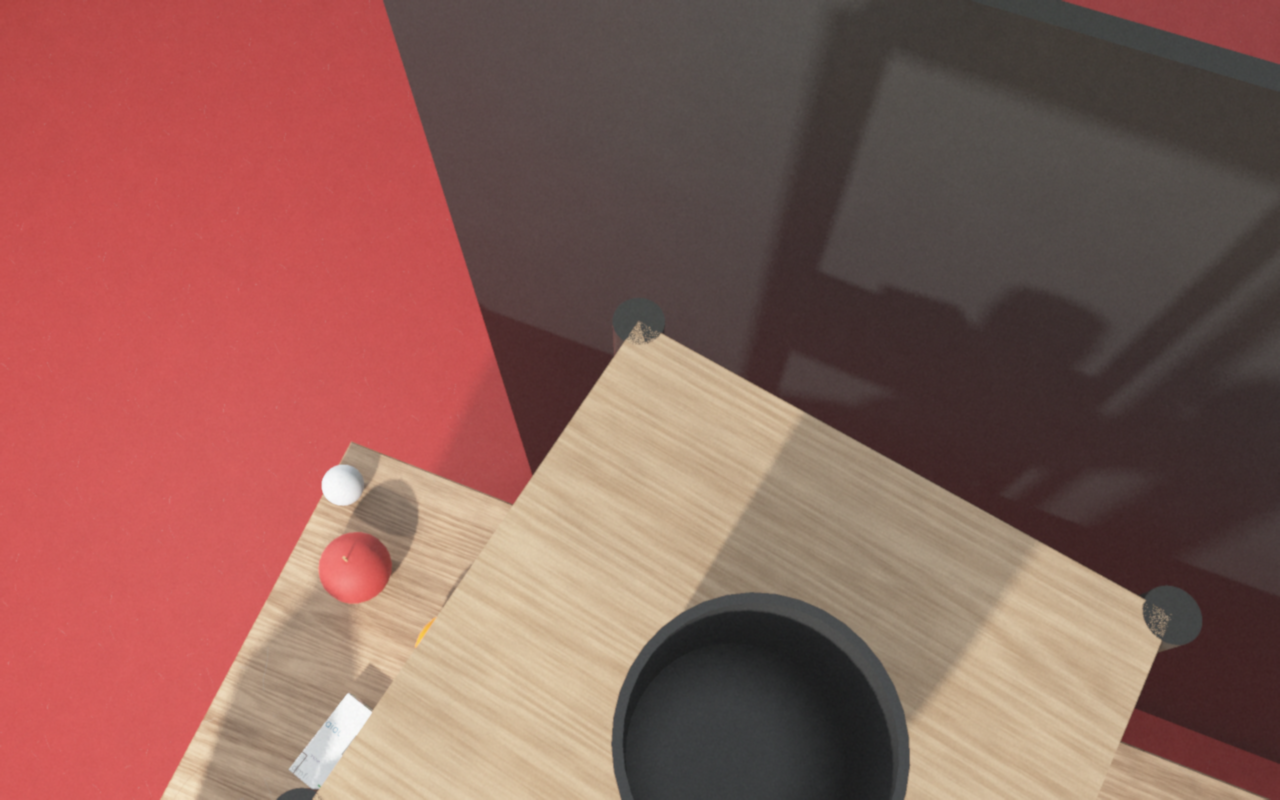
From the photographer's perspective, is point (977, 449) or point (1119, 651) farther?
point (977, 449)

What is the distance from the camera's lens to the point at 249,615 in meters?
1.88

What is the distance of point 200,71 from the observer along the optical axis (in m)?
2.35

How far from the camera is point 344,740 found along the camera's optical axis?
2.969ft

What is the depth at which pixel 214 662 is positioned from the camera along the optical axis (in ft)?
6.07

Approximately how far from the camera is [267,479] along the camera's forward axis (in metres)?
1.98

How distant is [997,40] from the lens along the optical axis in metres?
0.62

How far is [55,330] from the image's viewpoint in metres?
2.10

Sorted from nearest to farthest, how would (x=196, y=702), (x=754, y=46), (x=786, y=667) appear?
(x=786, y=667)
(x=754, y=46)
(x=196, y=702)

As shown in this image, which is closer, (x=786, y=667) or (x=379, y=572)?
(x=786, y=667)

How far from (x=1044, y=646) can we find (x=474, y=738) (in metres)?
0.20

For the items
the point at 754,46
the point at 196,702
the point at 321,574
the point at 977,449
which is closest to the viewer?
the point at 754,46

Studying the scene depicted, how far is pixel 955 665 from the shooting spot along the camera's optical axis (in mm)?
352

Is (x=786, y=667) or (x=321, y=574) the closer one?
(x=786, y=667)

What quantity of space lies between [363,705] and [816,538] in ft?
2.20

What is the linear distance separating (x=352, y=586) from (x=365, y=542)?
0.04 meters

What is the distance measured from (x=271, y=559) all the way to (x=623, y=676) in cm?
172.9

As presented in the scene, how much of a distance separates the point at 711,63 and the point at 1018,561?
0.48 m

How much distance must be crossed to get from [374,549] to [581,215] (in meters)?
0.38

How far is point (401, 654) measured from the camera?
960 millimetres

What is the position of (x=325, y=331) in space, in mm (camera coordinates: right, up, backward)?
(-652, 142, -2101)

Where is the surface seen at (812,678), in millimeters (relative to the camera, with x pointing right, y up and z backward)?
(59, -95, -346)

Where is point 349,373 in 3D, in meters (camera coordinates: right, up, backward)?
(-0.592, 0.054, -2.065)
